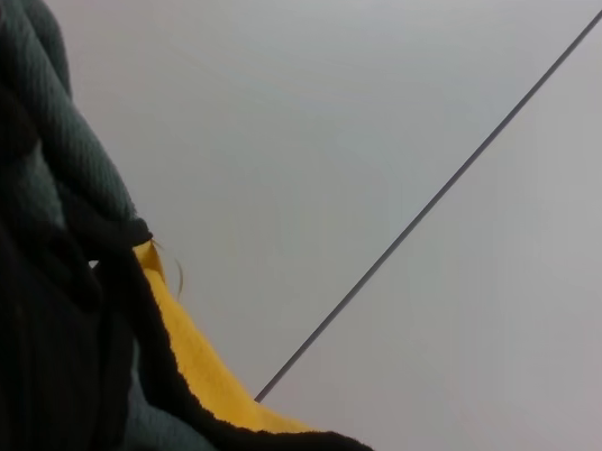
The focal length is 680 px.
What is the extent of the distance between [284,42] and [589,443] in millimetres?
333

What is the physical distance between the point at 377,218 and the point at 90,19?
21.9cm

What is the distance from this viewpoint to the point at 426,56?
46.8 centimetres

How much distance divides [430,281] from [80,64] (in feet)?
0.85

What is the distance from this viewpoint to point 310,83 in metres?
0.45

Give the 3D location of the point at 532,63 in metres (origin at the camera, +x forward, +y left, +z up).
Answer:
(0.479, -0.159, 0.111)

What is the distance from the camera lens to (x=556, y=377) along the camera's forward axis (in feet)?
1.49

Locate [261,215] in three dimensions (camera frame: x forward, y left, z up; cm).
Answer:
(43.6, 2.5, 0.6)

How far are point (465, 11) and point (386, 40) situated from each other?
6.0cm

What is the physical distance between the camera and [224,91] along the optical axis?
1.435 feet

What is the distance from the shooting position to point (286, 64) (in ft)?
1.47

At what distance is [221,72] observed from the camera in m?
0.44

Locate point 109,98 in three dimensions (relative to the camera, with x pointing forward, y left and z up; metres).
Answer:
(0.424, 0.118, 0.078)

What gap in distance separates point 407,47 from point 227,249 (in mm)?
182

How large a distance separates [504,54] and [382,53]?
8.6cm

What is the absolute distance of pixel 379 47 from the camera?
1.514ft

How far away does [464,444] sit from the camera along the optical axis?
44.1cm

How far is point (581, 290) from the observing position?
0.46m
